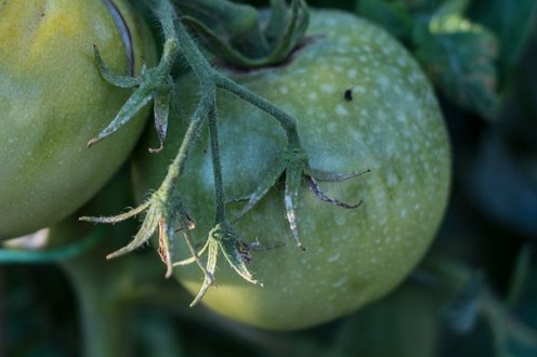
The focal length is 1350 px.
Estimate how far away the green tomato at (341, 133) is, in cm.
29.3
